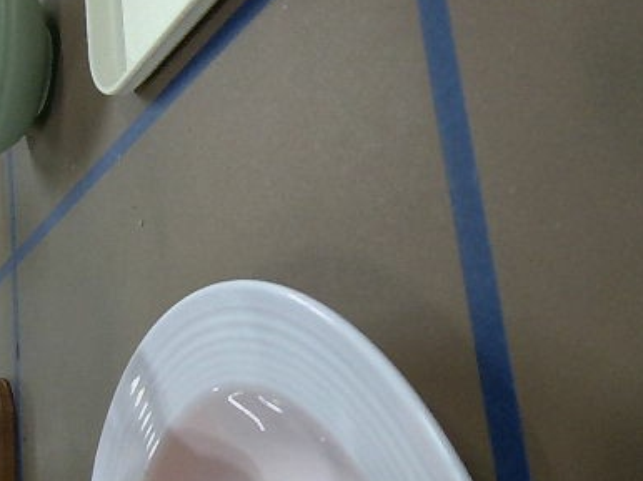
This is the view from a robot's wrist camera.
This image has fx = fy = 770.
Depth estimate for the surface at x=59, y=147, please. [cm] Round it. 46 centimeters
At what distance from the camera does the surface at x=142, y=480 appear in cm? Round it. 27 centimeters
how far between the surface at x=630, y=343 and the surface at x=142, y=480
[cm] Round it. 18 centimeters
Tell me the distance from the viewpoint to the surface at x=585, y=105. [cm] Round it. 17 centimeters
